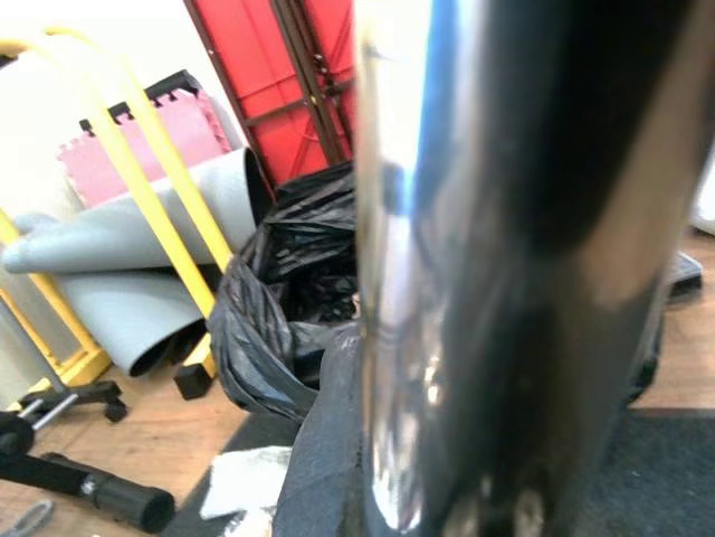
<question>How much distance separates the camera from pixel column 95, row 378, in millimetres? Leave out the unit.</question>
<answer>1113</answer>
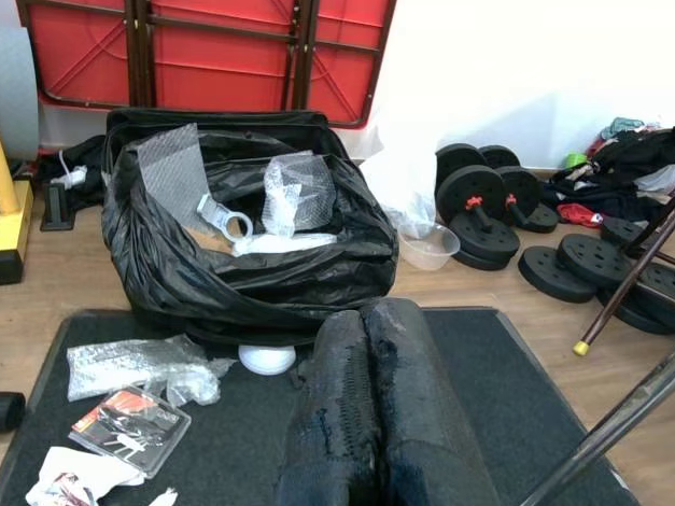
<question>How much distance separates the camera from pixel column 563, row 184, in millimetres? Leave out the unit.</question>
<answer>1595</answer>
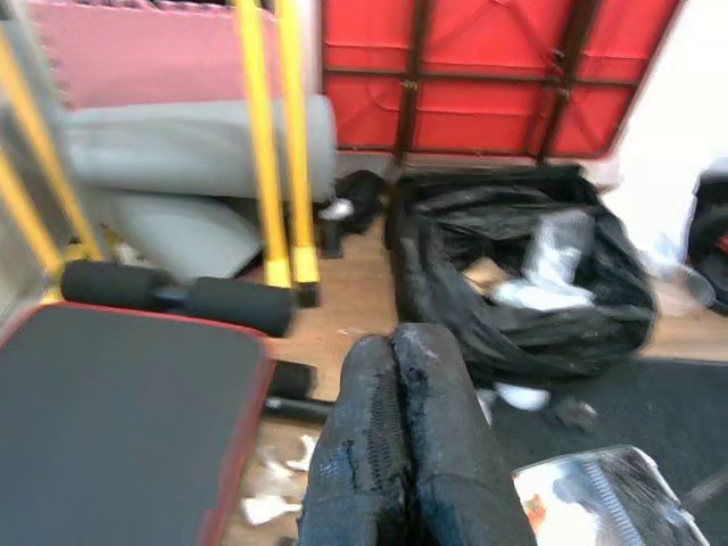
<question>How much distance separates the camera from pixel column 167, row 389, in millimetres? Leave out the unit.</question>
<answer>396</answer>
